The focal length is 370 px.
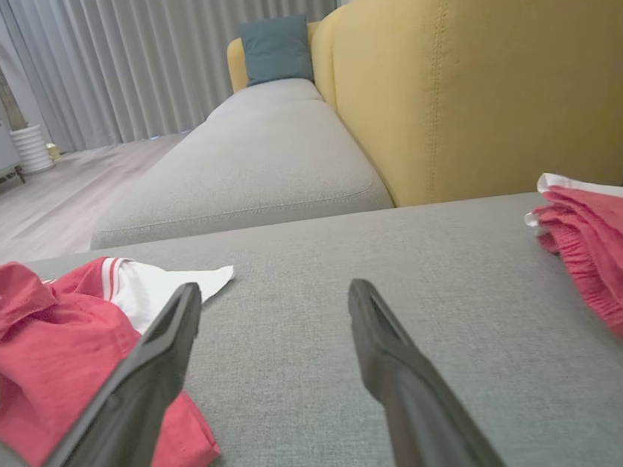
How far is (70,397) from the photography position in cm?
18.3

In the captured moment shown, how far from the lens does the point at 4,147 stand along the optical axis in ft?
8.31

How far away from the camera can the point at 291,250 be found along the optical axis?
1.187ft

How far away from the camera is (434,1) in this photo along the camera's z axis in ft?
1.61

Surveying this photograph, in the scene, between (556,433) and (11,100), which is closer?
(556,433)

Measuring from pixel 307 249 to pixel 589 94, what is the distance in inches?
17.06

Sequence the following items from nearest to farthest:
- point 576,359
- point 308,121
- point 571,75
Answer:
point 576,359 < point 571,75 < point 308,121

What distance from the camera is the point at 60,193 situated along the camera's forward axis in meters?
2.23

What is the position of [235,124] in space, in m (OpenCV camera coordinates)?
(-0.238, -0.342, 1.159)

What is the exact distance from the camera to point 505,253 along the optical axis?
1.040ft

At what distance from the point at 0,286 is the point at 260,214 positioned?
41.4 centimetres

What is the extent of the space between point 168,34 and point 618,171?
3.68 meters

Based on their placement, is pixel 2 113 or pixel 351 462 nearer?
pixel 351 462

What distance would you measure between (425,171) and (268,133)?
0.50m

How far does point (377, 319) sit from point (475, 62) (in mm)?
498

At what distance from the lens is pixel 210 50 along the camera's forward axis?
3.41 m

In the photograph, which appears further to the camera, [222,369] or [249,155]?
[249,155]

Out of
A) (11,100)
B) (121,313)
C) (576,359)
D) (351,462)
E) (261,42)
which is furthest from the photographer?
(11,100)

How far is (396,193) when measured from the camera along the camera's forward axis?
0.66 m

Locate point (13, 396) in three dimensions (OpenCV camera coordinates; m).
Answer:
(-0.190, 0.104, 0.204)

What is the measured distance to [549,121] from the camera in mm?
523

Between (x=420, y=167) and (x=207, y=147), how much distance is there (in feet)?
1.81

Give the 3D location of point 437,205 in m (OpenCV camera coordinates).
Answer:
(0.144, -0.032, 0.444)
